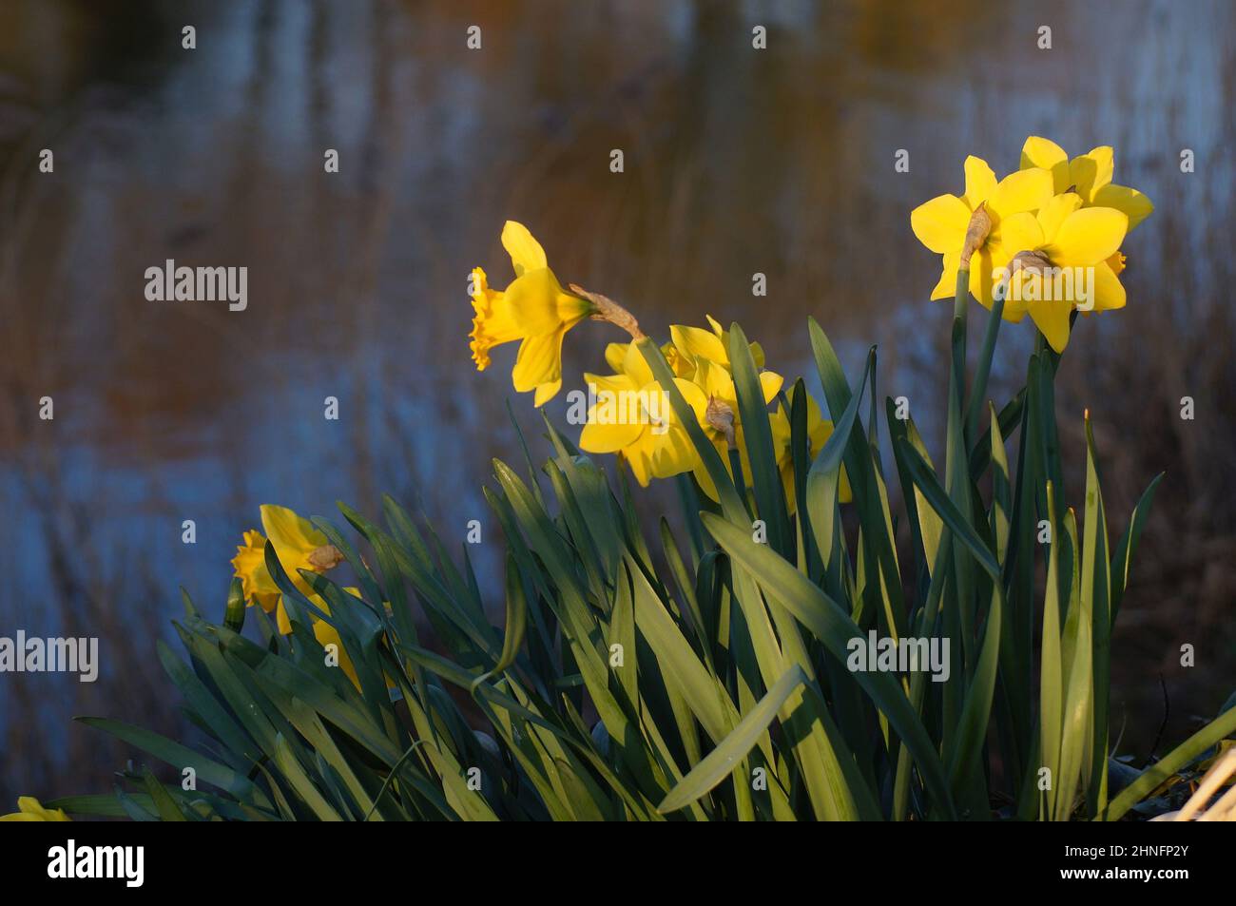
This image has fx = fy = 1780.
<question>Where along the depth axis is the yellow daffodil at x=526, y=317, counting from the camera? (in centimeters) No need to be exact. Number only.</question>
<answer>85</answer>
<question>Estimate the distance from the camera to the green leaf at x=733, y=745. (in centimeters) No need to be exact. Number only.</question>
<answer>72</answer>
<question>200 centimeters — is the daffodil petal at x=1087, y=238 closer than that to the camera?</question>
<answer>Yep</answer>
<question>Checking: how far is the green stem at x=984, y=369 from my camera right now? (in centimeters) No need to be exact. Number only.</question>
<answer>82</answer>
<question>Camera distance of the spot at pixel x=712, y=638? (in centimeters) No need to be exact. Number only.</question>
<answer>85</answer>
<question>How far off is the spot at pixel x=620, y=707 from whoever took this picture? (in centimeters) No need to be exact. Number only.</question>
<answer>81</answer>
<question>Camera-to-spot at pixel x=1016, y=691 range? (in centimeters) No need to be exact. Number only.</question>
<answer>84</answer>
<question>Estimate how far from the lens the spot at pixel x=1067, y=740 is. (in centimeters) No need to be exact. Number only.</question>
<answer>78</answer>
